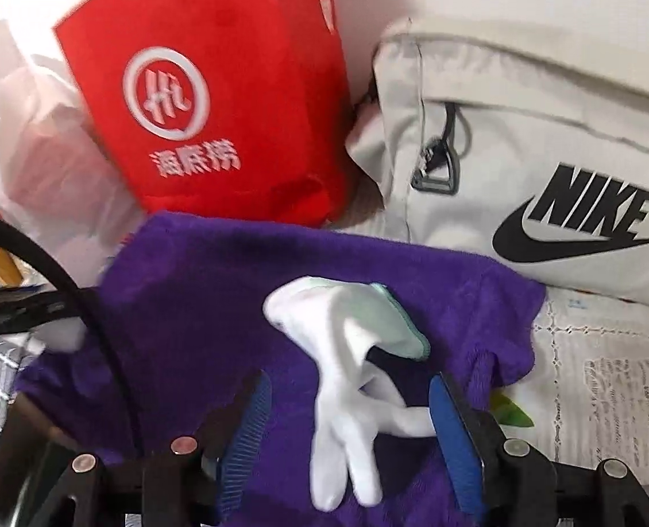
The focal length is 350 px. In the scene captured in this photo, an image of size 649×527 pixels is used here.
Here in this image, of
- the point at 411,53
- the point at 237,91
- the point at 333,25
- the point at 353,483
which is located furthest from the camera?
the point at 333,25

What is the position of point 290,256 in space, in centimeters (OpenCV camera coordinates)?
(-2.7, -0.6, 28.1)

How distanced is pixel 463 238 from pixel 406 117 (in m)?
0.095

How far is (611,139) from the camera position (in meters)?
0.161

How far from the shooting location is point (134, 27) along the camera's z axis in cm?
19.7

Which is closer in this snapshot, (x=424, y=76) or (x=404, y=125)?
(x=424, y=76)

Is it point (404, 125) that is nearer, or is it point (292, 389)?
point (292, 389)

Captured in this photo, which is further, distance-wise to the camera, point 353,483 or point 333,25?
point 333,25

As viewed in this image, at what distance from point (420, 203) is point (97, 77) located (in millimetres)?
299

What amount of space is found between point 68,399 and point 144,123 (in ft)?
0.792

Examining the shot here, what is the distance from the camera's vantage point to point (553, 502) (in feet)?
0.157

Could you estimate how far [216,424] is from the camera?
0.271 ft

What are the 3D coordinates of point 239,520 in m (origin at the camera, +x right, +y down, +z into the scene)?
(-0.045, 0.126, 0.137)

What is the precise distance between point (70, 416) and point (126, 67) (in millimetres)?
269

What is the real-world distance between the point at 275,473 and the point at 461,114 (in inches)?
9.88

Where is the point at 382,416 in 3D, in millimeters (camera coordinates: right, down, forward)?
(27, 72, 155)

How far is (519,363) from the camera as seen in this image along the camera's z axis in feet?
0.565

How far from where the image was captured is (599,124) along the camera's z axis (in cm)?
16.3

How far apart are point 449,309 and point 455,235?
0.052 meters

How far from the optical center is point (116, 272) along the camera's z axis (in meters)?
0.299

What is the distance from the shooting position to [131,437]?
202 mm

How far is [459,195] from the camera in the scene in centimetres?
21.8

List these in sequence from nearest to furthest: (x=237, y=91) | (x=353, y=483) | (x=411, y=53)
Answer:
(x=353, y=483)
(x=411, y=53)
(x=237, y=91)
